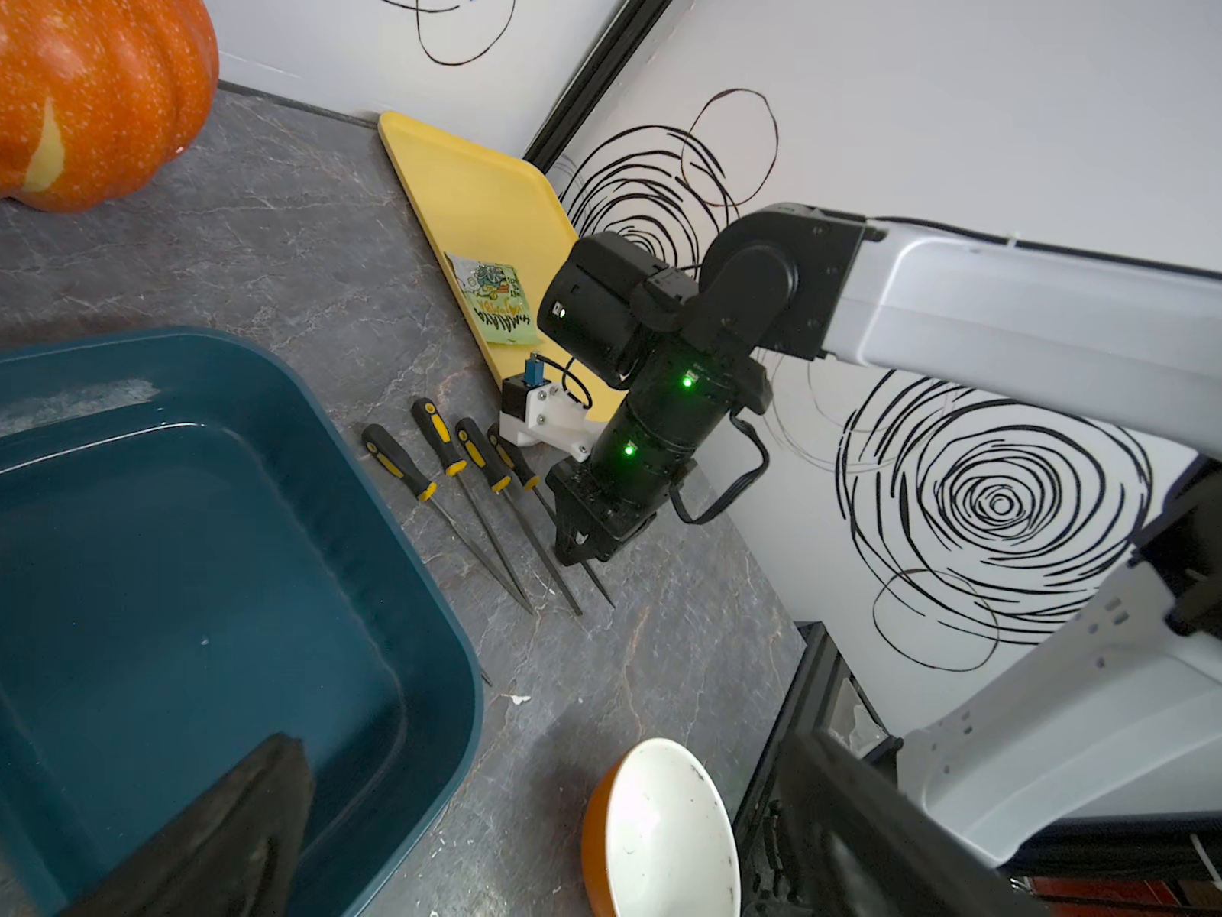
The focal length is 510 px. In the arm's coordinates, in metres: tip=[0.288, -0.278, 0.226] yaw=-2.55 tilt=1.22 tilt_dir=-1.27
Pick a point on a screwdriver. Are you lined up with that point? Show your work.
Screwdriver: at (470, 434)
Going straight down, the gripper lands at: (245, 828)
Offset right in the image ≈ 0.082 m
Offset up in the image ≈ 0.250 m
Image right, in the arm's axes = (cos(yaw), sin(yaw)) = (cos(-2.55), sin(-2.55)) = (-0.830, -0.558)
Image up, in the arm's axes = (-sin(yaw), cos(yaw)) = (0.558, -0.830)
Move = offset right · image right + offset up · image up = 0.082 · (-0.830, -0.558) + 0.250 · (0.558, -0.830) = (0.071, -0.253) m
Goal = tip + move = (0.288, -0.278) + (0.071, -0.253) = (0.359, -0.531) m
Distance to move = √(0.071² + (-0.253)²) = 0.263 m
Lined up (within 0.02 m)? 0.263 ≥ 0.02, so no
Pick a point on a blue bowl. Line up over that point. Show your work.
Blue bowl: at (139, 581)
Going straight down, the gripper lands at: (245, 828)
Offset right in the image ≈ -0.077 m
Offset up in the image ≈ 0.089 m
Image right, in the arm's axes = (cos(yaw), sin(yaw)) = (cos(-2.55), sin(-2.55)) = (-0.830, -0.558)
Image up, in the arm's axes = (-sin(yaw), cos(yaw)) = (0.558, -0.830)
Move = offset right · image right + offset up · image up = -0.077 · (-0.830, -0.558) + 0.089 · (0.558, -0.830) = (0.114, -0.031) m
Goal = tip + move = (0.288, -0.278) + (0.114, -0.031) = (0.402, -0.309) m
Distance to move = √(0.114² + (-0.031)²) = 0.118 m
Already lined up (within 0.02 m)? 0.118 ≥ 0.02, so no
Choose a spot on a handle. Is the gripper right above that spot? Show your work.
Handle: at (383, 447)
Going straight down, the gripper lands at: (245, 828)
Offset right in the image ≈ 0.018 m
Offset up in the image ≈ 0.205 m
Image right, in the arm's axes = (cos(yaw), sin(yaw)) = (cos(-2.55), sin(-2.55)) = (-0.830, -0.558)
Image up, in the arm's axes = (-sin(yaw), cos(yaw)) = (0.558, -0.830)
Move = offset right · image right + offset up · image up = 0.018 · (-0.830, -0.558) + 0.205 · (0.558, -0.830) = (0.099, -0.180) m
Goal = tip + move = (0.288, -0.278) + (0.099, -0.180) = (0.387, -0.458) m
Distance to move = √(0.099² + (-0.180)²) = 0.205 m
Lined up (within 0.02 m)? 0.205 ≥ 0.02, so no
